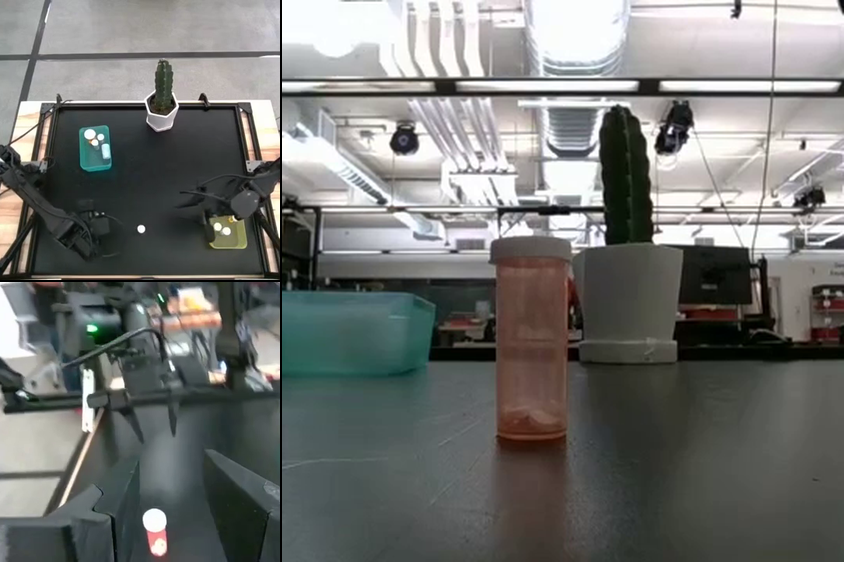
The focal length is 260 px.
you're the gripper. is the lone bottle near x=154, y=531 less than 4 inches from your fingertips? Answer yes or no. Answer: no
